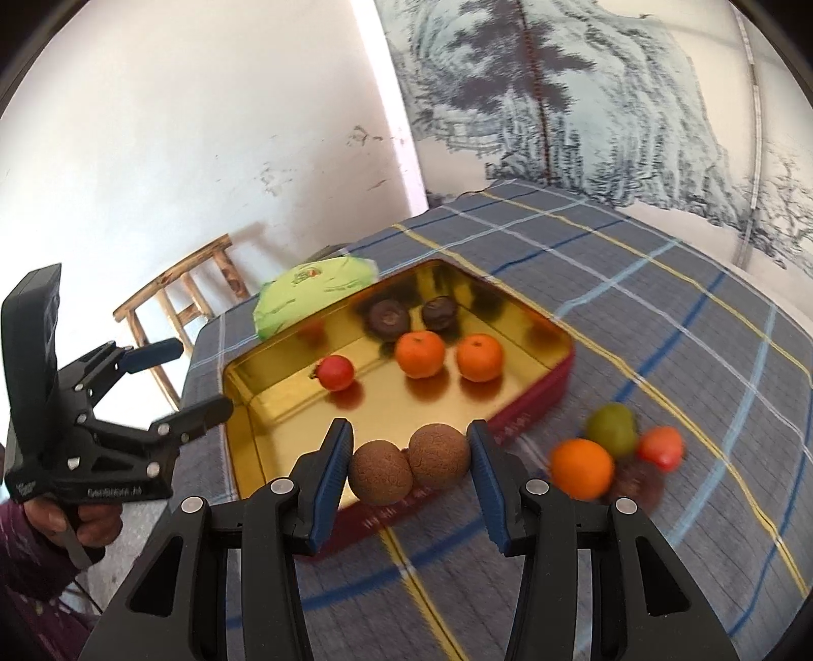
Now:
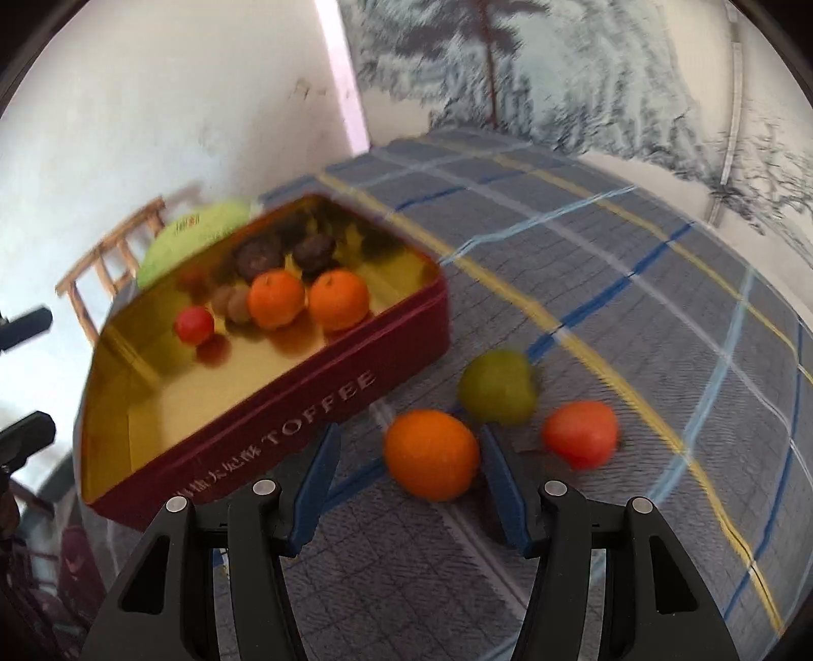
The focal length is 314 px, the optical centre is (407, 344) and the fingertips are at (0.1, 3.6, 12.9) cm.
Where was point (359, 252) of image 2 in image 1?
[471, 310]
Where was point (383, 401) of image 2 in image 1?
[525, 436]
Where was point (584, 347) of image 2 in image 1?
[655, 389]
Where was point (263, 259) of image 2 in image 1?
[395, 315]
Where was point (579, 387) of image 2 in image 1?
[654, 418]
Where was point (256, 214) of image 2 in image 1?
[380, 273]
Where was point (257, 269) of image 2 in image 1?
[389, 324]
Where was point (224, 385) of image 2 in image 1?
[365, 425]
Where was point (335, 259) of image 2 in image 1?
[457, 318]
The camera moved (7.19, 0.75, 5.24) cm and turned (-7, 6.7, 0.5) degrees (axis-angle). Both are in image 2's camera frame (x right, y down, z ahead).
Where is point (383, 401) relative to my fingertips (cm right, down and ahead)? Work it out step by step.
In image 1: (525, 436)
Lens distortion: too large to triangulate
Depth ≈ 16.2 cm
Right of the camera = (x − centre x) × depth / focal length = (383 − 407) × 16.2 / 314 = -1.2 cm
Down from the camera = (y − centre y) × depth / focal length = (401 − 344) × 16.2 / 314 = 2.9 cm
Offset = (right, down, depth) − fingertips = (-1.2, 2.9, 16.2) − (0.1, 3.6, 12.9) = (-1.3, -0.7, 3.3) cm
Between the fingers? no
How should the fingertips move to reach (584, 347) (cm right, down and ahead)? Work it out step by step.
In image 1: (655, 389)
Lens distortion: too large to triangulate
Depth ≈ 16.6 cm
Right of the camera ≈ 10.6 cm
Down from the camera ≈ 0.2 cm
Offset = (right, down, depth) − fingertips = (10.6, 0.2, 16.6) − (0.1, 3.6, 12.9) = (10.5, -3.4, 3.7) cm
Between the fingers? no
